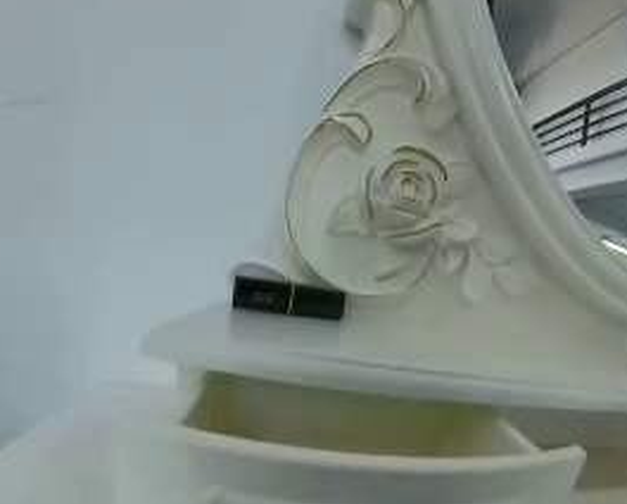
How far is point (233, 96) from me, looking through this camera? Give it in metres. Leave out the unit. 0.299
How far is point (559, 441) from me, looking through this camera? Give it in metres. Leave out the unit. 0.257
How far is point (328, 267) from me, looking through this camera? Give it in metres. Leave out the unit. 0.257
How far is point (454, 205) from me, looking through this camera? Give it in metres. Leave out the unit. 0.267
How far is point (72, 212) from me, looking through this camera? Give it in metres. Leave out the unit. 0.304
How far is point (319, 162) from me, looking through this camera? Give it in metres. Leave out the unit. 0.262
